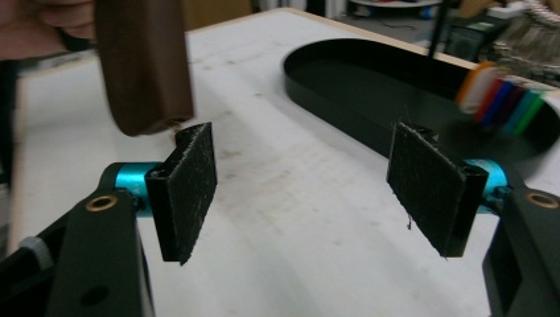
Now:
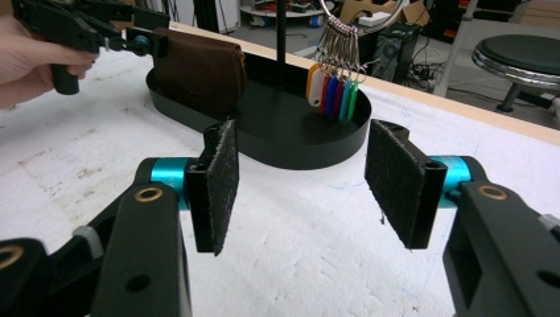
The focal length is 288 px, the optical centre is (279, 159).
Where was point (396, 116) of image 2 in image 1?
out of view
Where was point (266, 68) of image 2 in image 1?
[403, 62]
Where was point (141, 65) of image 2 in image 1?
[270, 51]
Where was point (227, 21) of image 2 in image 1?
[331, 10]
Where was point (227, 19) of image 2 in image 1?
[331, 7]
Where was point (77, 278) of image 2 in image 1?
on the gripper
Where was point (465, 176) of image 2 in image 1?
on the gripper
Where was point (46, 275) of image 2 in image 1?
on the gripper
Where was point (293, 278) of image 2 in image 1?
out of view
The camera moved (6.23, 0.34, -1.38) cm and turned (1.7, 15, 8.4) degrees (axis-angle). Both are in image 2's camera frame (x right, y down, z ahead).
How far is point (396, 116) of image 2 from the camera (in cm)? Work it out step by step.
Match in image 1: out of view, so can't triangulate
Depth ≈ 34.4 cm
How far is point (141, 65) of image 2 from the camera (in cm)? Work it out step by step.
Match in image 1: (270, 51)
Lens distortion: small
Without the rotation = (270, 51) rotated by (-1.7, -15, -8.4) degrees = (177, 64)
Parallax in x = 177 - 141 = 36 px
Pixels from centre = 177 - 279 = -102 px
Depth = (focal length × move right - pixels from centre × move ahead) / parallax = (288 × 6.23 - (-102) × (-1.38)) / 36 = (1794.24 - 140.76) / 36 = 1653.48 / 36 = 45.9 cm
